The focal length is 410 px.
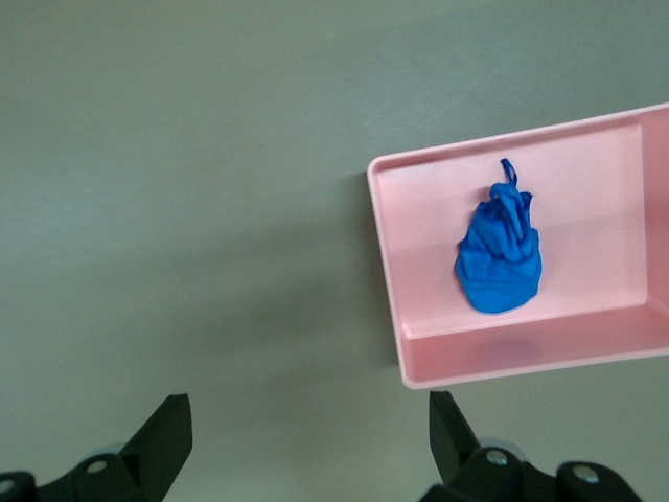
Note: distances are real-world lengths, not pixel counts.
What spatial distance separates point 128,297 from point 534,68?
562 millimetres

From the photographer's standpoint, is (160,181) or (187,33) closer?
(187,33)

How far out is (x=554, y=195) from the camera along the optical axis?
0.47 meters

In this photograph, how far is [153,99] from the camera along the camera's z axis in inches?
18.54

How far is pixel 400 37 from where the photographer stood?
1.443ft

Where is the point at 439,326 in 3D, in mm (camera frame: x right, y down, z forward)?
(129, 93, 510)

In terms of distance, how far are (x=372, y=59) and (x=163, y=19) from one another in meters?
0.24

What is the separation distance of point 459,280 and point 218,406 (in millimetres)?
363

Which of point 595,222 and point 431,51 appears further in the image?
point 595,222

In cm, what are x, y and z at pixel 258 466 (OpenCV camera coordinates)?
(-11.1, 30.4, 57.0)

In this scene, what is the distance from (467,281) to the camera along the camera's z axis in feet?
1.55

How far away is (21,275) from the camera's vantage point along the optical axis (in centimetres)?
53.0

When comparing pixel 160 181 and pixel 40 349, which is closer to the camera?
pixel 160 181

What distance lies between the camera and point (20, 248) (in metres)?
0.52

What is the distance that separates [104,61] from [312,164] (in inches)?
10.59

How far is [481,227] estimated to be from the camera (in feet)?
1.48

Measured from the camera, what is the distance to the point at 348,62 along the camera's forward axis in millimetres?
449
